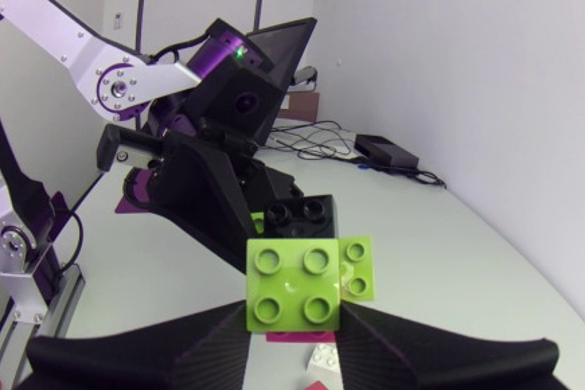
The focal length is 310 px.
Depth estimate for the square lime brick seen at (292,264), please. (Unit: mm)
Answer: 110 mm
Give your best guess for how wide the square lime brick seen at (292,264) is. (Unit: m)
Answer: 0.033 m
